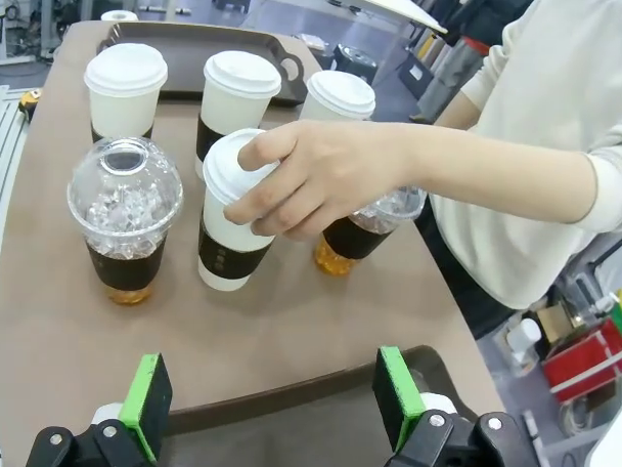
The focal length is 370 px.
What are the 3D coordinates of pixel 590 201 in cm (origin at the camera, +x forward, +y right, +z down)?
(30.6, 29.1, -3.6)

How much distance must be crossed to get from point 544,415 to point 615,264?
68.06 inches

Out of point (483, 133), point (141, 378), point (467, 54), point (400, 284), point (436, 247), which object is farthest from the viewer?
point (467, 54)

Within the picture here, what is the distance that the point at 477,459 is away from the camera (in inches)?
3.18

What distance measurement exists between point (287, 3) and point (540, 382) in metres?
4.499

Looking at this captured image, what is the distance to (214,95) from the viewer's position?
0.379m

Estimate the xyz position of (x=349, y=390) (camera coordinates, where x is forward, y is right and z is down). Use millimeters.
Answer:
(376, 42, 170)

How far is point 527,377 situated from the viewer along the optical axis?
5.627 feet

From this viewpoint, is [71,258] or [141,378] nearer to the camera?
[141,378]

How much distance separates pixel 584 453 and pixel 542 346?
33.85 inches

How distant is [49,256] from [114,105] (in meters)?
0.179

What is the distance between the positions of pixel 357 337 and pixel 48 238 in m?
0.381

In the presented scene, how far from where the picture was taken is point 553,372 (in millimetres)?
1737

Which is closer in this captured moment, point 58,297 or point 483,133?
point 58,297

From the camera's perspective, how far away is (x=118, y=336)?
32.0 centimetres

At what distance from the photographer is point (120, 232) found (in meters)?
0.233

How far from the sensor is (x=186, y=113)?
55.5 cm

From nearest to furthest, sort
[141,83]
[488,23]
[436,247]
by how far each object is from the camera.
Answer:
[141,83] < [436,247] < [488,23]

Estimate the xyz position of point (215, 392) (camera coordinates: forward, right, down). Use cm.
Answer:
(32.6, -9.2, 15.3)

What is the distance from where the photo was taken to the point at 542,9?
0.415 m

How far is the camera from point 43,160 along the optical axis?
0.400 m

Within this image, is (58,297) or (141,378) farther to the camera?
(58,297)

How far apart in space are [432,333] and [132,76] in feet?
1.543
